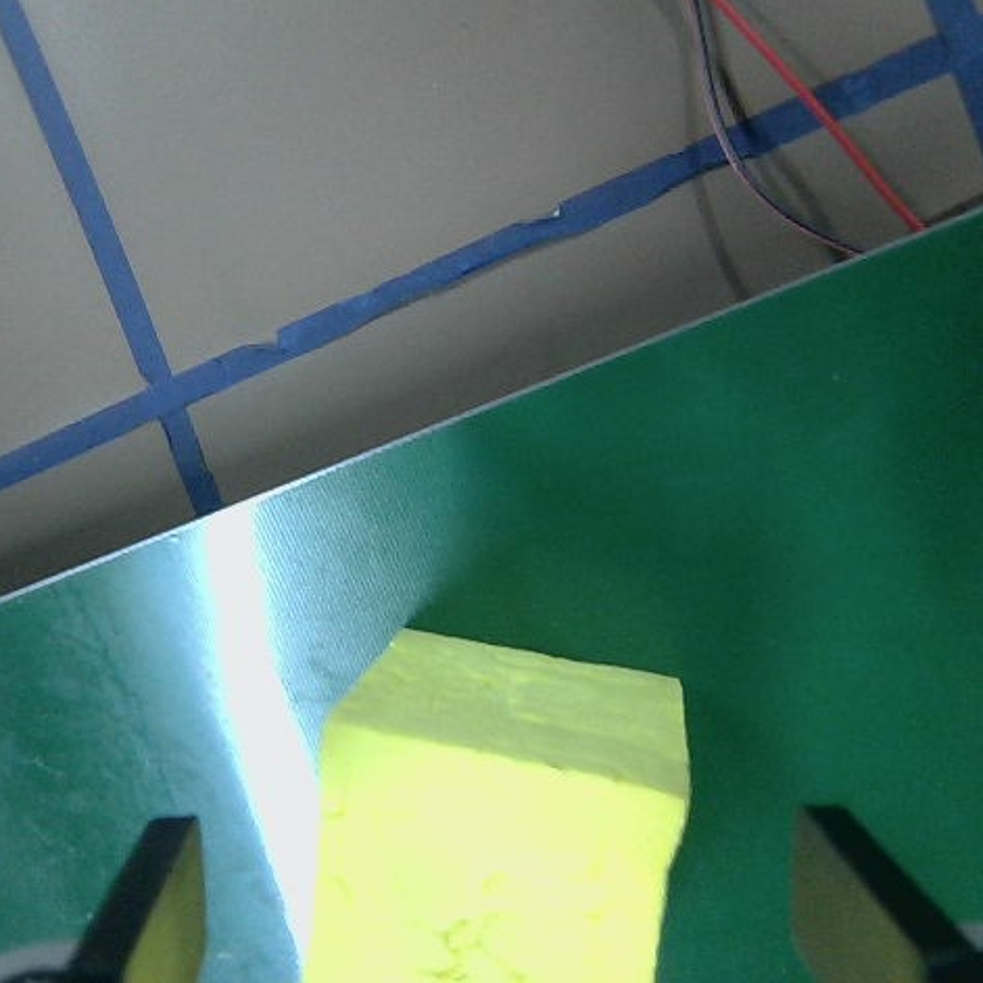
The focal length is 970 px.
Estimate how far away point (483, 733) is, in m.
0.174
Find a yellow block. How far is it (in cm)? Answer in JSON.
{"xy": [506, 785], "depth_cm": 16.5}
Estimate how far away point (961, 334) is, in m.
0.187
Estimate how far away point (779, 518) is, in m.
0.200
